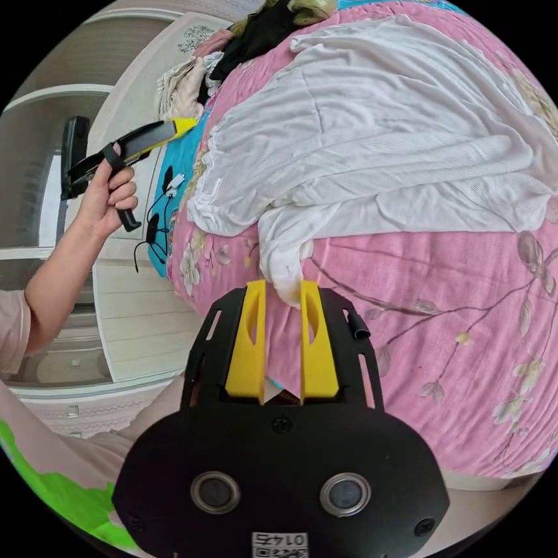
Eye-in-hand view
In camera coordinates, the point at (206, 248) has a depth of 13.4 inches.
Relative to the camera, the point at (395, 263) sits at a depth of 5.1 inches.
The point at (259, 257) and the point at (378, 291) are 6.1 inches apart.
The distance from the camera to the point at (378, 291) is 5.5 inches.
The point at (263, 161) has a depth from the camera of 8.8 inches.
